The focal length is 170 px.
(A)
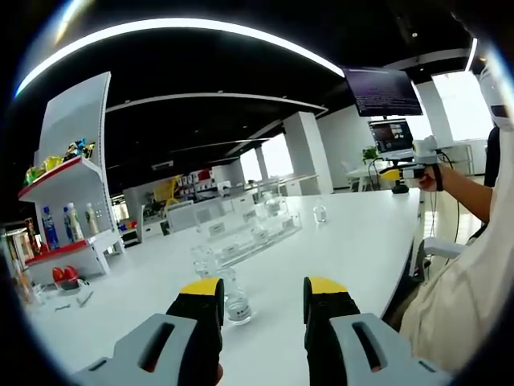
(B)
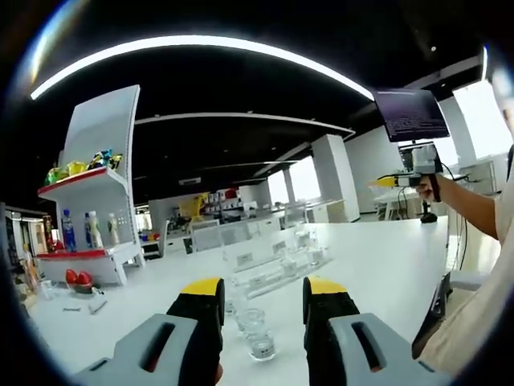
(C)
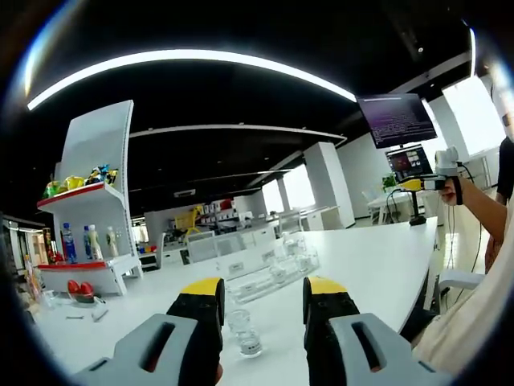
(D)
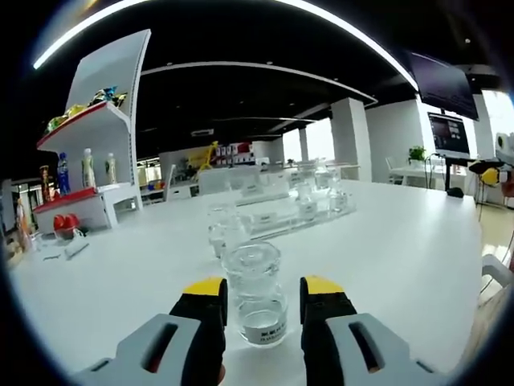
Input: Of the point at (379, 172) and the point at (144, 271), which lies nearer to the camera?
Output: point at (144, 271)
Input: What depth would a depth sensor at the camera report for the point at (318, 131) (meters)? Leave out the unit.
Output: 4.95
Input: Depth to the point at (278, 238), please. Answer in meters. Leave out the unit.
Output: 0.34
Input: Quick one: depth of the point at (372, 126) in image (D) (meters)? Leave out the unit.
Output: 4.13
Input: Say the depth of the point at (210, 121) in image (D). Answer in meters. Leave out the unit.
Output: 4.67
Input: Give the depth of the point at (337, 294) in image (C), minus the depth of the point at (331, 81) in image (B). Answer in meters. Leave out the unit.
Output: -2.33
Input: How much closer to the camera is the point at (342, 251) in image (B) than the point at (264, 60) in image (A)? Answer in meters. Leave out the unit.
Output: 1.57
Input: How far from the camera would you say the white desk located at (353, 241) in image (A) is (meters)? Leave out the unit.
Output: 0.39
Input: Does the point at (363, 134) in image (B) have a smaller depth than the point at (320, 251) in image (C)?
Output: no
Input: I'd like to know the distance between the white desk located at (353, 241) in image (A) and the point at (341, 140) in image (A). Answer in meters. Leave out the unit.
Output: 5.25
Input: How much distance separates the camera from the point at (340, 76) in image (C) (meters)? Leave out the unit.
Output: 2.15
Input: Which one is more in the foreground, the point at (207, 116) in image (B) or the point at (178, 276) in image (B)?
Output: point at (178, 276) in image (B)
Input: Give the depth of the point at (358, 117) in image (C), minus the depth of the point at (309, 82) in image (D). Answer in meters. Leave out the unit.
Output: 0.55
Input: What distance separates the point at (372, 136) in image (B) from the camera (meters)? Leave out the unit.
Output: 4.17
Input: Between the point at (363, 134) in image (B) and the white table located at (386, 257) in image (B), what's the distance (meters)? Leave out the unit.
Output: 5.35
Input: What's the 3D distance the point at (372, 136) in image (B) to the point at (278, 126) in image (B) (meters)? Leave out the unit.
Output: 3.00
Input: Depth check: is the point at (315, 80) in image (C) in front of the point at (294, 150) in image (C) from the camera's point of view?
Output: yes
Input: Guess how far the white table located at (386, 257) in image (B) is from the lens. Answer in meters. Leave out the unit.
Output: 0.40
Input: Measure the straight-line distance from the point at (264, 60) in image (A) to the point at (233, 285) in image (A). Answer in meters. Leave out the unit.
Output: 3.09
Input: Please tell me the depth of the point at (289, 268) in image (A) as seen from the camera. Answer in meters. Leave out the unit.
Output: 0.36
